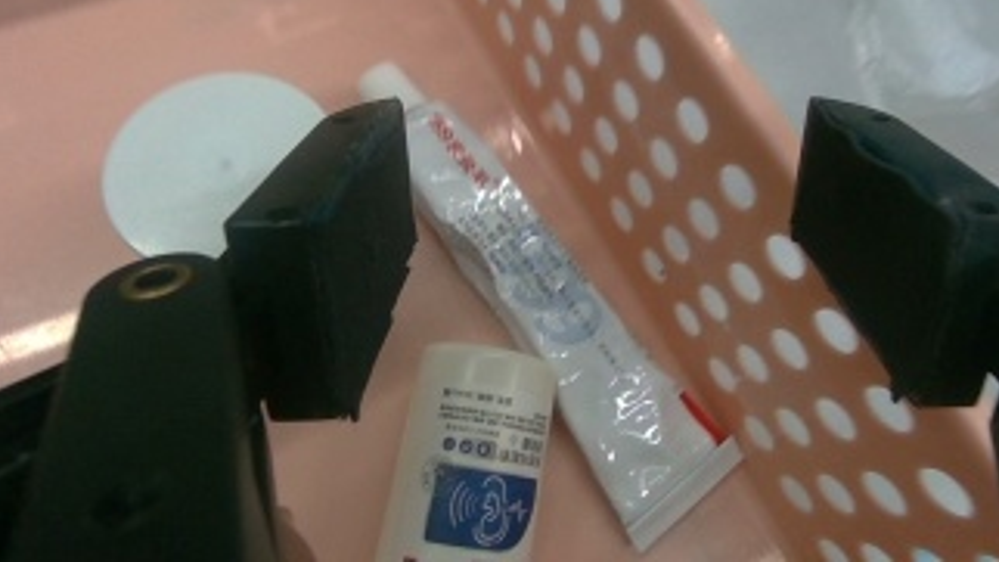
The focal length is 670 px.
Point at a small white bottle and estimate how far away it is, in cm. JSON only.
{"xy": [473, 470], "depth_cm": 12.9}
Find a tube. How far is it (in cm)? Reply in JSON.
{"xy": [550, 296], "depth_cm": 16.0}
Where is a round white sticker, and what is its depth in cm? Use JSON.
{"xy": [206, 156], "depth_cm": 12.1}
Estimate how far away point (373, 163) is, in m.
0.089
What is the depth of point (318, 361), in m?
0.075
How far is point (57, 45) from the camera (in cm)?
17.7
